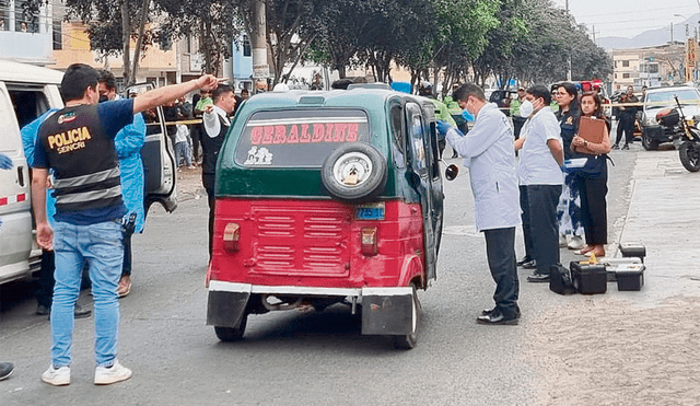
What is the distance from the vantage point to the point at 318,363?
6.90 meters

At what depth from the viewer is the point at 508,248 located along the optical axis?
810cm

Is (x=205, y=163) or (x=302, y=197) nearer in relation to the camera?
(x=302, y=197)

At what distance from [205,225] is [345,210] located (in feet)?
26.8

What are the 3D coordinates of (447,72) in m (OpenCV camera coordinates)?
(5.32, -7.07, 55.66)

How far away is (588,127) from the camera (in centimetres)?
1056

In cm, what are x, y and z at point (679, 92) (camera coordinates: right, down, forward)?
(991, -332, 3078)

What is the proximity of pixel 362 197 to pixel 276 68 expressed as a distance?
78.3 ft

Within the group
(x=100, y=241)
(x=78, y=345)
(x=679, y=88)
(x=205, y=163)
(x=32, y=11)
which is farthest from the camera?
(x=679, y=88)

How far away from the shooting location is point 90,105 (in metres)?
6.39

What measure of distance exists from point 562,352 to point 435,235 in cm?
163

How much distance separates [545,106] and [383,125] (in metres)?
3.20

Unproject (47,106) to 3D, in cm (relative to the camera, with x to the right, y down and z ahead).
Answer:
(-274, -87, 927)

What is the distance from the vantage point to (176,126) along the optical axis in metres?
24.2

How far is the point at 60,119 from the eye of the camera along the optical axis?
634cm

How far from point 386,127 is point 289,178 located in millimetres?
764

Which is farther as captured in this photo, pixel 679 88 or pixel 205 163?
pixel 679 88

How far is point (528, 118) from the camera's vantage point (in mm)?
10555

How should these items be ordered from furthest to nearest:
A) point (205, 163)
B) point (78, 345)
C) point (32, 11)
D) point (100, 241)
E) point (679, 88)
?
point (679, 88) → point (32, 11) → point (205, 163) → point (78, 345) → point (100, 241)

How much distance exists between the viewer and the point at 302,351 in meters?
7.25

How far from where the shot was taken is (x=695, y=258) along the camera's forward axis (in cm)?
1098

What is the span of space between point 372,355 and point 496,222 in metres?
1.62

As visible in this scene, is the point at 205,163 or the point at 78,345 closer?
the point at 78,345
